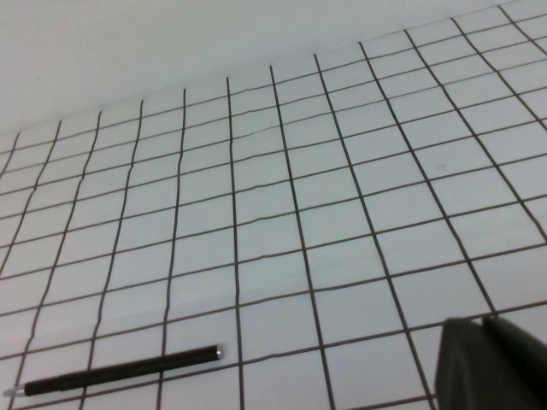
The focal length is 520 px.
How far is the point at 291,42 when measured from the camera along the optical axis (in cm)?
58.6

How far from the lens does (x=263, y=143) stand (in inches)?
19.29

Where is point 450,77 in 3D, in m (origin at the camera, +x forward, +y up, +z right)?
(0.524, 0.139, 0.179)

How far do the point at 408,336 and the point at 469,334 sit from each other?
0.740 feet

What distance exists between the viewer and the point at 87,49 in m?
0.556

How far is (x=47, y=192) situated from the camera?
0.505m

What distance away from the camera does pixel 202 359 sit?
0.327 m

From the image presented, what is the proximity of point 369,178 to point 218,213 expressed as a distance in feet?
0.424

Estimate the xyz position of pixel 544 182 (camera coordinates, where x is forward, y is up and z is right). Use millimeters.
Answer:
(393, 26, 205)

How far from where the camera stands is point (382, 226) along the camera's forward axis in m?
0.390

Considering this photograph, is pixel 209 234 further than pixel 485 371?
Yes

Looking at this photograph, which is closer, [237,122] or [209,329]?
[209,329]

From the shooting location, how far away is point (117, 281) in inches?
15.28

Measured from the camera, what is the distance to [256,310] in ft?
1.117

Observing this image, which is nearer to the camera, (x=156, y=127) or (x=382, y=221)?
(x=382, y=221)

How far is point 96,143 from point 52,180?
63 mm

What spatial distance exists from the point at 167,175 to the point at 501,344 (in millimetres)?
410

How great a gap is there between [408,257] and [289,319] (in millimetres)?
97

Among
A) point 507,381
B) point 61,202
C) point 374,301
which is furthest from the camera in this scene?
point 61,202

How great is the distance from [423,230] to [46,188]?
35.6 cm

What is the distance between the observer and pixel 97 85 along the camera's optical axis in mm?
583

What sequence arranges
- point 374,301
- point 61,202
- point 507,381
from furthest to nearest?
point 61,202 → point 374,301 → point 507,381

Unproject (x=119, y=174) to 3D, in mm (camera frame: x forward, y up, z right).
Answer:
(504, 40, -148)
